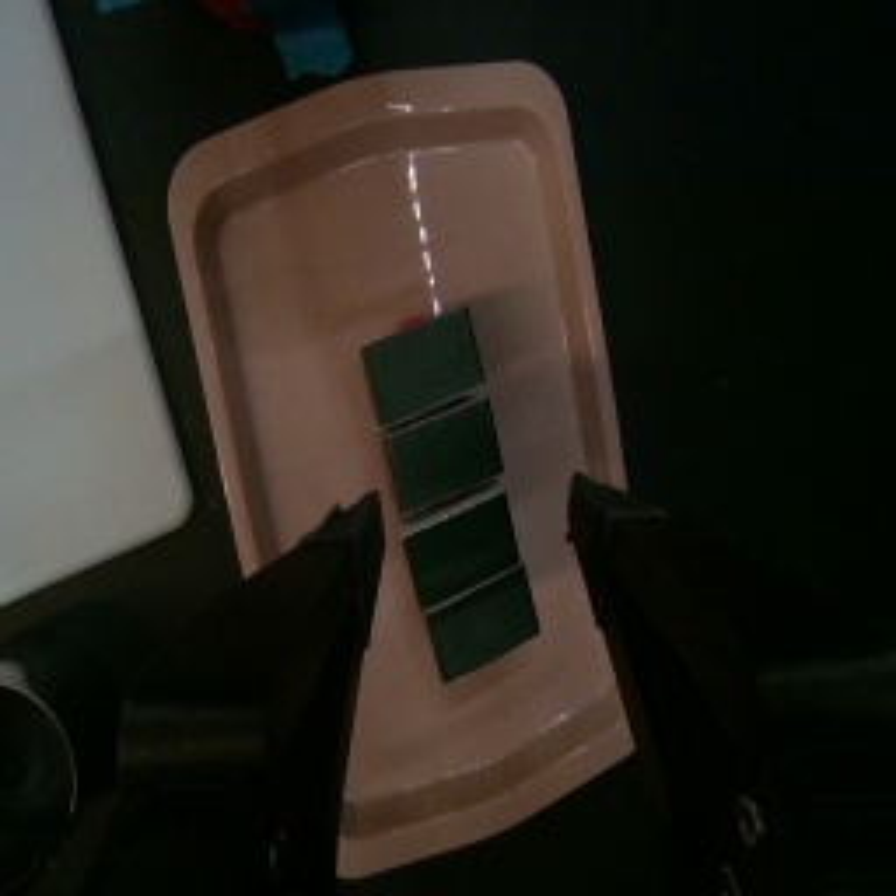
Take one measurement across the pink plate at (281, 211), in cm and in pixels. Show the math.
True span ≈ 15.6 cm
Edge pixels: (229, 505), (617, 427)
Apparent span = √((617 − 229)² + (505 − 427)²) = 396 px
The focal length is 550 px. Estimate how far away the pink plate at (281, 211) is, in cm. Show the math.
Depth = focal length × true span ÷ apparent span = 550 × 15.6 ÷ 396 = 21.7 cm
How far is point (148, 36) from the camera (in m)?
0.20
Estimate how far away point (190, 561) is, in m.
0.21
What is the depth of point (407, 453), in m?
0.19
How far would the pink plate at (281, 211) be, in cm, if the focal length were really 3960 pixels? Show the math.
Depth = focal length × true span ÷ apparent span = 3960 × 15.6 ÷ 396 = 156.0 cm
